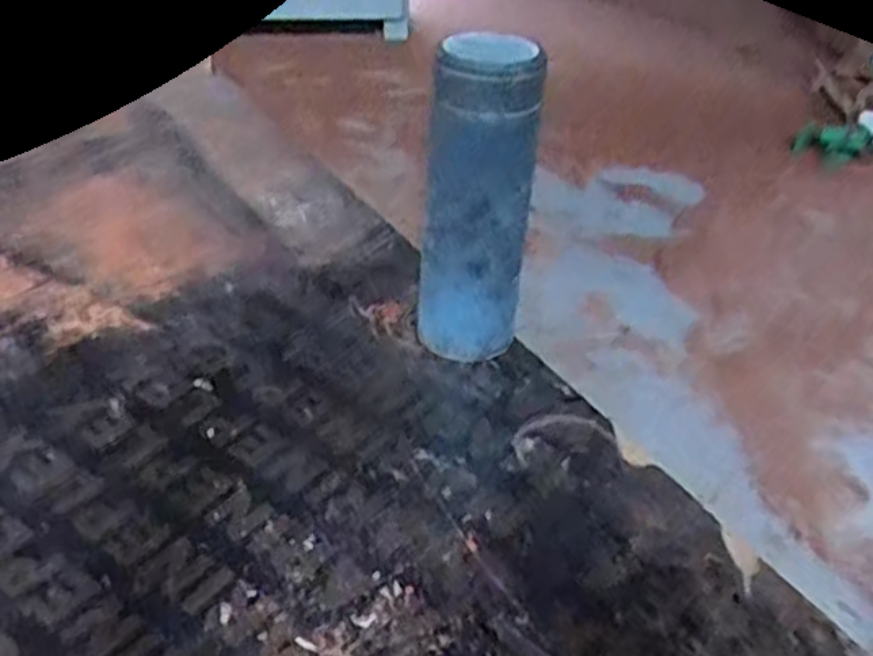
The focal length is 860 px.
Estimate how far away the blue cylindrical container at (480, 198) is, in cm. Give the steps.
Endpoints: (494, 32), (456, 361)
Real size ≈ 22.1 cm
Size in the image = sqrt((494 - 456)^2 + (361 - 32)^2) = 331 px
Depth = focal length * real size / size in the image = 860 * 22.1 / 331 = 57.4 cm
